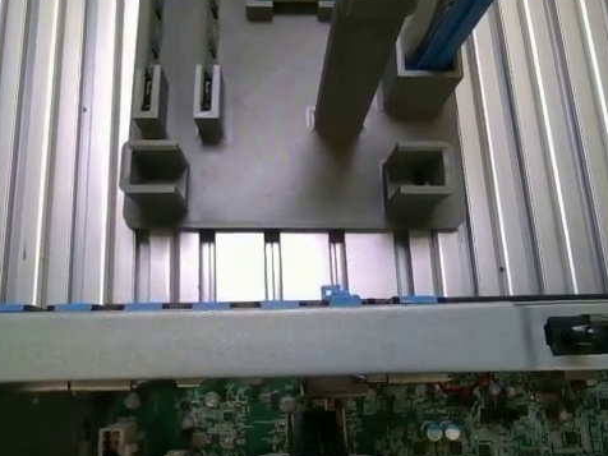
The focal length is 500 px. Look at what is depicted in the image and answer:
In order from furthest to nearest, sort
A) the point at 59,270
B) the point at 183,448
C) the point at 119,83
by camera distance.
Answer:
the point at 119,83 → the point at 59,270 → the point at 183,448

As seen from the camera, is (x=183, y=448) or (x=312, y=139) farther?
(x=312, y=139)

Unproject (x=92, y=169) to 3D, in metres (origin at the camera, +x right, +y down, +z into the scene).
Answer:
(-0.134, -0.037, 0.311)

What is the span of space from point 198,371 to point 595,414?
9.59 inches

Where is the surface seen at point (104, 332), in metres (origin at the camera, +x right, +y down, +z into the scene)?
(-0.049, 0.026, 0.120)

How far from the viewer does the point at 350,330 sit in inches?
4.91

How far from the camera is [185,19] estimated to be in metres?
0.33

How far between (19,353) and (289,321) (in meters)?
0.07

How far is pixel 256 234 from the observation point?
0.31 meters

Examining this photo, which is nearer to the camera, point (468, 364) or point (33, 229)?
point (468, 364)

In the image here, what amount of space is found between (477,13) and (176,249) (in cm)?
20.5

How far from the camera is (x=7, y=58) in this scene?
1.064 feet

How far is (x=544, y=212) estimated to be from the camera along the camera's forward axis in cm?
32.3

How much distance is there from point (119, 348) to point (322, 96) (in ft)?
0.65

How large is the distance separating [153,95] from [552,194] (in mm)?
255

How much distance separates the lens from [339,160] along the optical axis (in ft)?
1.04

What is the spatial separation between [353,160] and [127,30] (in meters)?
0.18

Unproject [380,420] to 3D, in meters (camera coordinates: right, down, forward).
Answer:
(0.040, 0.101, 0.265)

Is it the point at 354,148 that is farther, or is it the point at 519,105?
the point at 519,105

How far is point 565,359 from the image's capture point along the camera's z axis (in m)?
0.13

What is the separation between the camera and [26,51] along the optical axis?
327 mm

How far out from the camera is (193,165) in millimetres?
309

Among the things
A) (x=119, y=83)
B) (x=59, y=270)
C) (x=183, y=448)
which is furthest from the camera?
(x=119, y=83)
